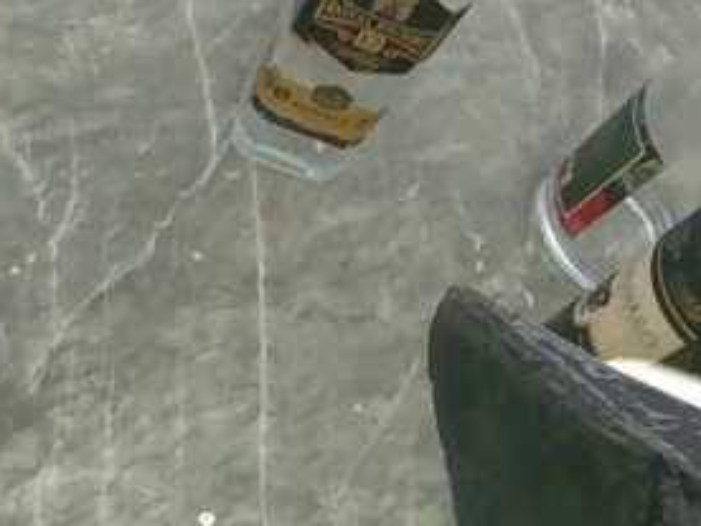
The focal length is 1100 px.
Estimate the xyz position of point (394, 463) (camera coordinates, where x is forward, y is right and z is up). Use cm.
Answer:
(55.0, 1.8, -9.5)

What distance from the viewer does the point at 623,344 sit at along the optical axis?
52.6cm

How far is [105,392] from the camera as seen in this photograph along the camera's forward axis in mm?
504

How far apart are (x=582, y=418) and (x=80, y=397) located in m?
0.421

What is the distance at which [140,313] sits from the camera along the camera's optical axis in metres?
0.528

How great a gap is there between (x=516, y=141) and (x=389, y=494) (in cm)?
24.2

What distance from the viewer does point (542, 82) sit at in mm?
712

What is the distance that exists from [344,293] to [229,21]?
177mm

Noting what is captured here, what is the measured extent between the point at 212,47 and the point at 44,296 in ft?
0.618

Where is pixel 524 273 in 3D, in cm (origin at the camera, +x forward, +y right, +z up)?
(63.5, 9.2, -0.4)

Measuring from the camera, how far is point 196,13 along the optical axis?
0.626m

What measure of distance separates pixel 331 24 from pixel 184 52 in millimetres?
144

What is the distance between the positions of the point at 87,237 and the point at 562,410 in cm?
45.1

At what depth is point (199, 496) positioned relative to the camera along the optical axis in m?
0.501

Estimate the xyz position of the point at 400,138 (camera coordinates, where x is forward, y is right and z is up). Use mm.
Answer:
(644, 26, 72)

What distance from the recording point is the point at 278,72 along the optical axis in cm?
53.3

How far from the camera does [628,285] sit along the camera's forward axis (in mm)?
525

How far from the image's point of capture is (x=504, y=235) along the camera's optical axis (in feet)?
2.108
